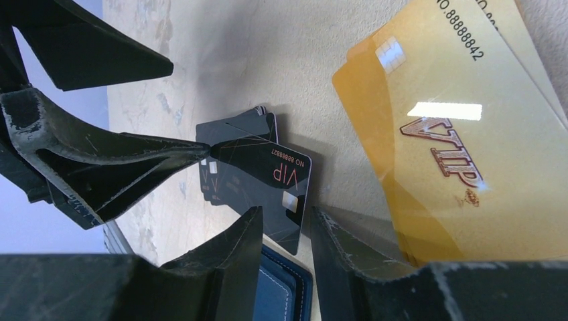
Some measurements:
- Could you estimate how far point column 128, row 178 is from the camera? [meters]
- ~0.165 meters.
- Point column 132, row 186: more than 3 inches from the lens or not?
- Yes.
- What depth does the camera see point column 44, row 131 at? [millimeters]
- ~93 millimeters.
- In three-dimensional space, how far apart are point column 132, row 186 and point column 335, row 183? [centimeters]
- ~12.3 centimeters.
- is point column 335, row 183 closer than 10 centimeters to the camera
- No.
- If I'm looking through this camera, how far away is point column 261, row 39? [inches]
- ~6.8 inches.
